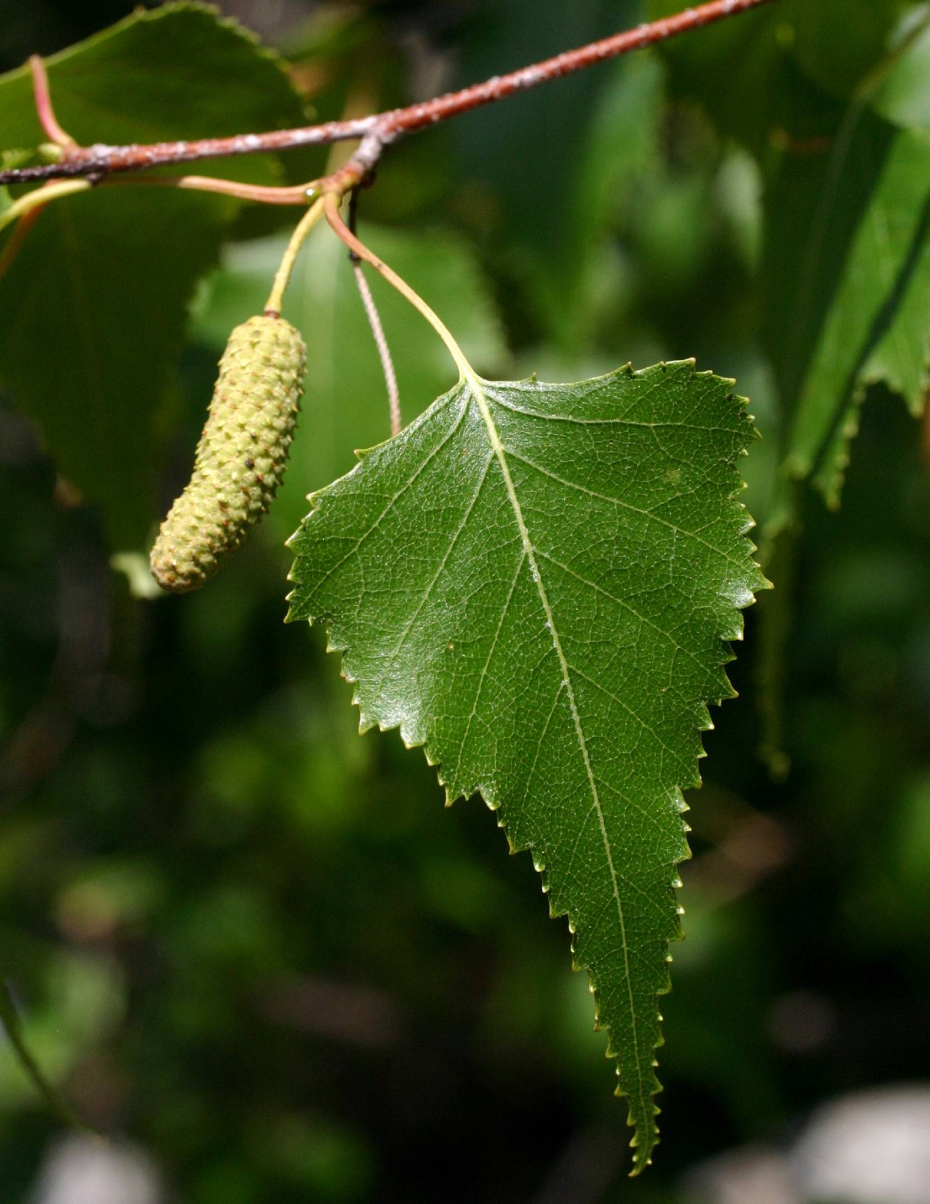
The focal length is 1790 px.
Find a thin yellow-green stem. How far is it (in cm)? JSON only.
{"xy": [397, 284], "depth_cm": 13.0}
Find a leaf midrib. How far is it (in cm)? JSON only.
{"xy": [566, 679], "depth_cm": 12.1}
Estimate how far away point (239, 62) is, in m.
0.154
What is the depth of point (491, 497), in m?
0.125
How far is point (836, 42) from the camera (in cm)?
15.9
